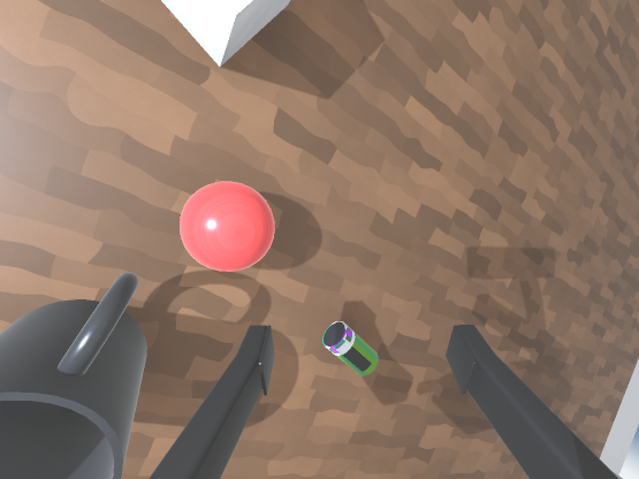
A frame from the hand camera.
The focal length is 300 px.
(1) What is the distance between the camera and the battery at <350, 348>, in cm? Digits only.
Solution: 24.8
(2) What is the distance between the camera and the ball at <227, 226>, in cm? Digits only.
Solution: 16.4
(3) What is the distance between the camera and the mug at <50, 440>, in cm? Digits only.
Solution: 17.1
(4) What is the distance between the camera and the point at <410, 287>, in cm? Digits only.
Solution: 30.0
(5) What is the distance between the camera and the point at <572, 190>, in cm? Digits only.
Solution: 39.5
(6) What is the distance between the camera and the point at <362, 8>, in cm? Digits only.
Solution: 23.5
